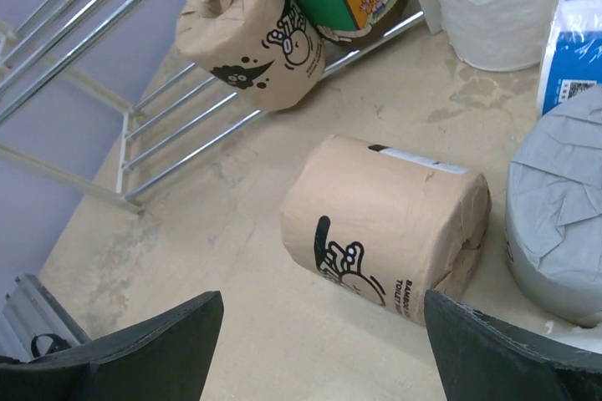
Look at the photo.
Question: With respect to the camera, is the printed tan paper towel roll @ column 386, row 208 moved farther or closer when it's brought to the tan-wrapped roll @ column 249, row 39? Answer in JSON.
Answer: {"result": "farther"}

Question: Find the printed tan paper towel roll @ column 386, row 208 in the image. Is the tan-wrapped roll @ column 249, row 39 to the right or left of it? Answer in JSON.
Answer: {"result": "left"}

Question: Picture-wise, does getting the tan-wrapped roll @ column 249, row 39 to the printed tan paper towel roll @ column 386, row 208 require moving it down or up? Answer in JSON.
Answer: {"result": "down"}

